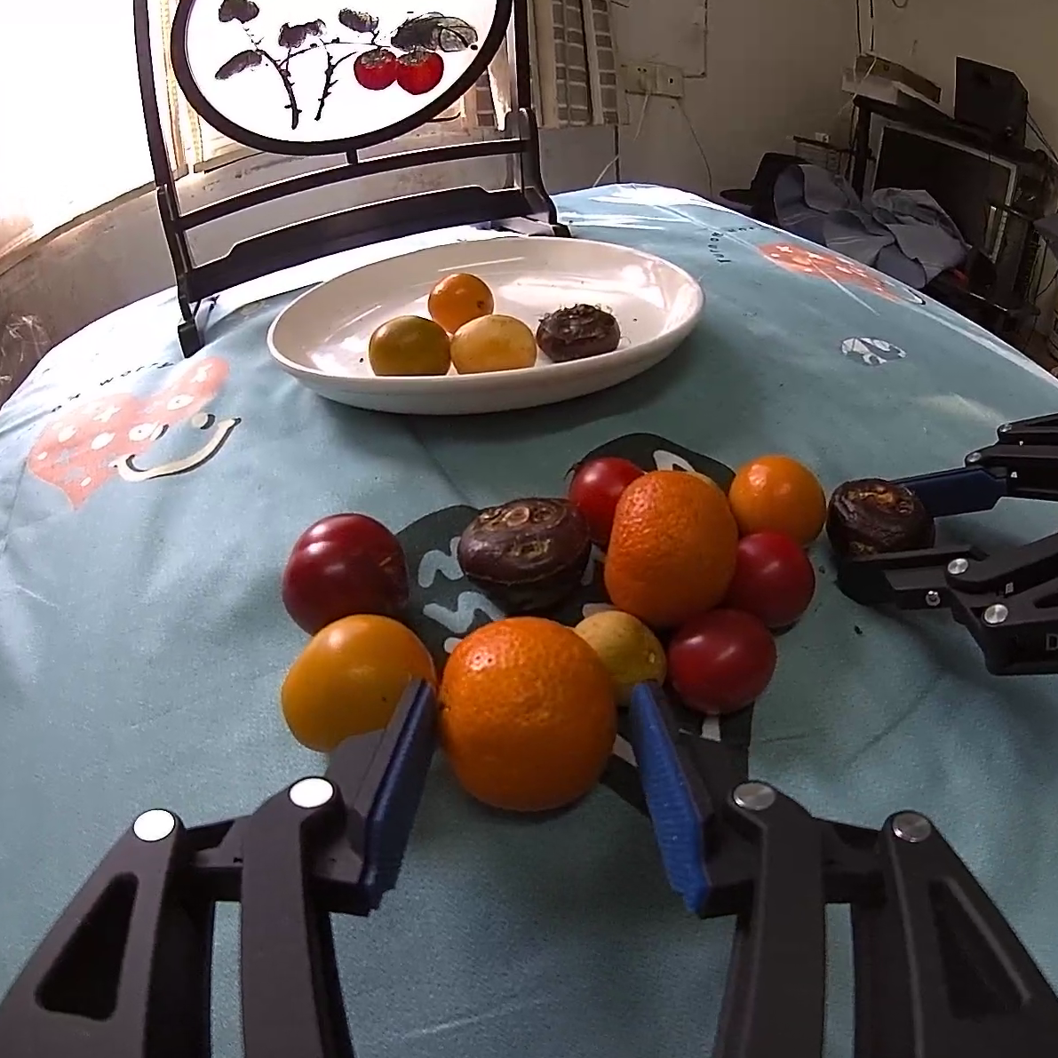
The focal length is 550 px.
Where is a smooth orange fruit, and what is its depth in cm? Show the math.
Pixel: (529, 696)
Endpoints: (441, 714), (616, 714)
Apparent size = 616 - 441 = 175 px
True size: about 3.8 cm
Distance from the camera = focal length * true size / apparent size = 550 * 3.8 / 175 = 11.9 cm
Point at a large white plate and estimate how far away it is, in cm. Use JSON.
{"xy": [533, 274], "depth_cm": 37.8}
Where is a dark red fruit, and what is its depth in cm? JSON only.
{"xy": [346, 563], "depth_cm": 14.7}
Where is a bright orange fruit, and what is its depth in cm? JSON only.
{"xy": [775, 491], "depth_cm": 16.8}
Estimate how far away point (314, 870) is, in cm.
6.2
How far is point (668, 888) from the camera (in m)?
0.11
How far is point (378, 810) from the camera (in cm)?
7.6
